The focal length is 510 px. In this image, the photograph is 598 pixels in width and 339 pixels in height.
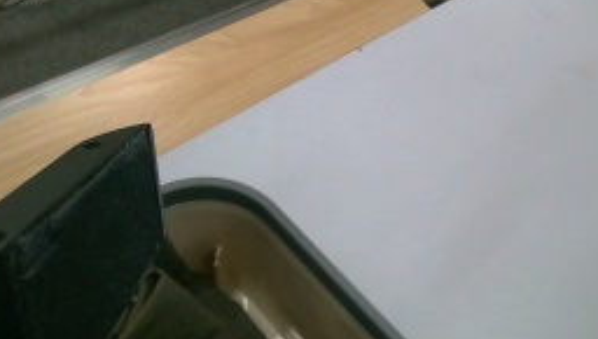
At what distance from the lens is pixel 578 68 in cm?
42.4

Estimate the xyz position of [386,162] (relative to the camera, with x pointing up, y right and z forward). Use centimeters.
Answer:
(0.5, 6.1, 34.8)

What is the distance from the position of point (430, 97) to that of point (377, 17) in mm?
127

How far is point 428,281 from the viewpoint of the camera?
29.9cm

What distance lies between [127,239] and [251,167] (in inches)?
9.96

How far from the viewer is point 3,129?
1.190ft

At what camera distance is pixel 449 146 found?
36.1cm

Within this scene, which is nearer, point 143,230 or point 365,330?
point 143,230

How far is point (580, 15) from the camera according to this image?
0.47m

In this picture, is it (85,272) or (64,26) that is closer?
(85,272)

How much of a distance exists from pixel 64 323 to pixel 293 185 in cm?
26.3

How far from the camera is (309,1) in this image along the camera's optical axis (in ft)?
1.57

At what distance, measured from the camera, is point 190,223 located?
0.23 meters

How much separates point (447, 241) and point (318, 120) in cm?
12.3

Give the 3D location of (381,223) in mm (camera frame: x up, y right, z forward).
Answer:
(-34, 53, 320)

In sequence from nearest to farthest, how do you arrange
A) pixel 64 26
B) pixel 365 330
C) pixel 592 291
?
pixel 365 330 < pixel 592 291 < pixel 64 26

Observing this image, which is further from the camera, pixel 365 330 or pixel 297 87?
pixel 297 87

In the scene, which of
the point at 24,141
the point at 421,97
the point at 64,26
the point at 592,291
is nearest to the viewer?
the point at 592,291

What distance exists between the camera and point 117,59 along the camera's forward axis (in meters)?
1.34

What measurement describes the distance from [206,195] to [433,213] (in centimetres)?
16.7

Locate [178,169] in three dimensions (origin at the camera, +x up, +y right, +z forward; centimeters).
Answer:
(0.1, -7.5, 33.1)

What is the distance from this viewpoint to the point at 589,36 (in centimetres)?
45.4
